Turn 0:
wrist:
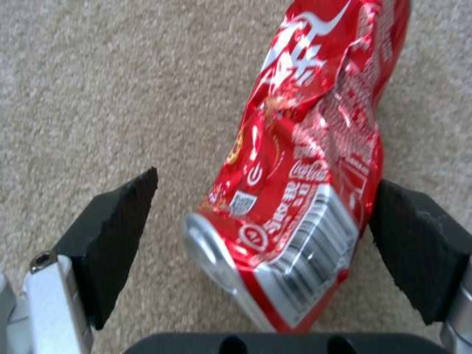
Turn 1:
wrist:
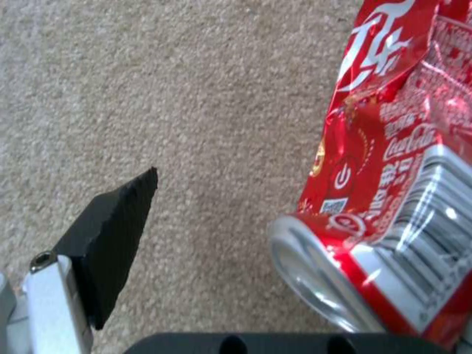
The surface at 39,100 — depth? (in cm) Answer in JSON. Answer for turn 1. {"result_cm": 16.2}
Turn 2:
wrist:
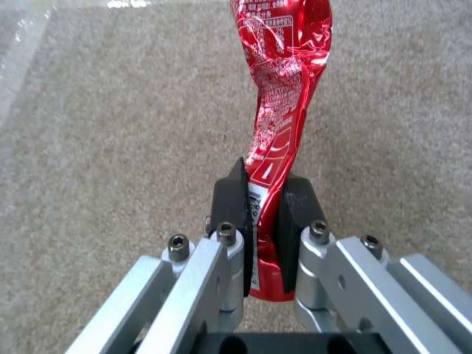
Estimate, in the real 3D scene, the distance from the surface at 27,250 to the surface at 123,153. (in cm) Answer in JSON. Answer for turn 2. {"result_cm": 10.1}
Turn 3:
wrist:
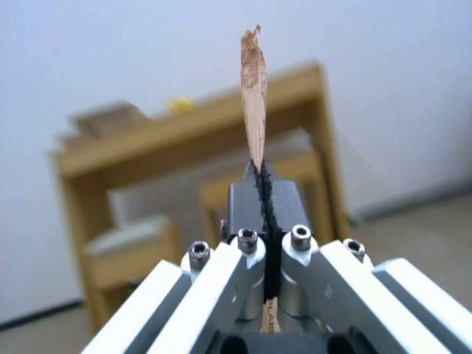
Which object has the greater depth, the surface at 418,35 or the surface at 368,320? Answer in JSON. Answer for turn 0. {"result": "surface at 418,35"}
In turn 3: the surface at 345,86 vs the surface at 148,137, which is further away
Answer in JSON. {"result": "surface at 345,86"}
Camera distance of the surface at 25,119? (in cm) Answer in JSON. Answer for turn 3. {"result_cm": 160.8}
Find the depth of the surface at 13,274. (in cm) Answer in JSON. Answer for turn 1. {"result_cm": 13.6}
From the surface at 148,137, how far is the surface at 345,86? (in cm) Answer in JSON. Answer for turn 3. {"result_cm": 125.3}
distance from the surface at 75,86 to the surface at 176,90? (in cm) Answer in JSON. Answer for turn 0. {"result_cm": 6.8}
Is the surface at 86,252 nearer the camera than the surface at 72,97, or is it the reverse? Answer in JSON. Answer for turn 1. {"result": "surface at 86,252"}
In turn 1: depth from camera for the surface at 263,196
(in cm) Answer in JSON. {"result_cm": 12.9}
